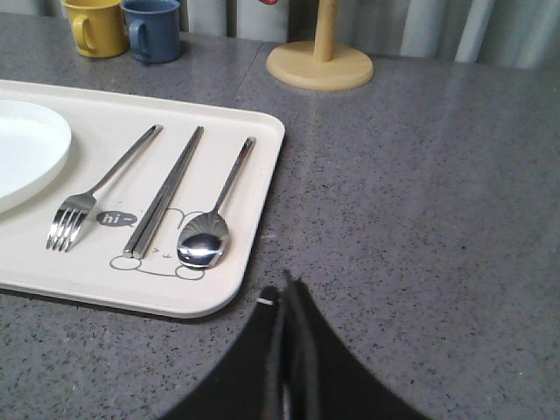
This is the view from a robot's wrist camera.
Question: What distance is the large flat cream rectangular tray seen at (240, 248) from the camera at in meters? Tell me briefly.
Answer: Approximately 0.323 m.

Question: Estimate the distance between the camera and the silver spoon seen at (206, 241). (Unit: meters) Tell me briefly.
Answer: About 0.317 m from the camera.

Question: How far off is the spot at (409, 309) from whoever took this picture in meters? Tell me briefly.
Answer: About 0.292 m.

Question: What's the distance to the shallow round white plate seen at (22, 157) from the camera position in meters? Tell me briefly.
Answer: I'd estimate 0.395 m.

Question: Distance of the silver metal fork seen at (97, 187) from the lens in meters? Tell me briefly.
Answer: 0.368 m from the camera.

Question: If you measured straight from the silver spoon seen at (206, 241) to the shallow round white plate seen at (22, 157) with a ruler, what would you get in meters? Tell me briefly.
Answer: I get 0.207 m.

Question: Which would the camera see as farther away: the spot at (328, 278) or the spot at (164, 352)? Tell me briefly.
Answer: the spot at (328, 278)

